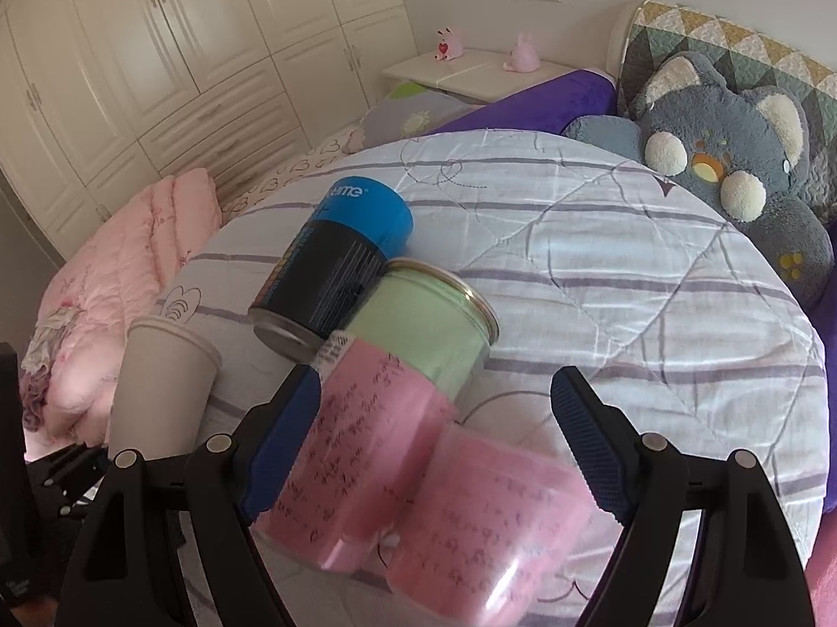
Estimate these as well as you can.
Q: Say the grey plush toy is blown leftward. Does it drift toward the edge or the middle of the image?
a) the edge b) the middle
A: b
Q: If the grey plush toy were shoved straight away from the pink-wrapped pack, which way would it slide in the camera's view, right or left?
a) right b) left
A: a
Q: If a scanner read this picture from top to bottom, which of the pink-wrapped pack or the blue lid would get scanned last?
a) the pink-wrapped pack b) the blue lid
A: a
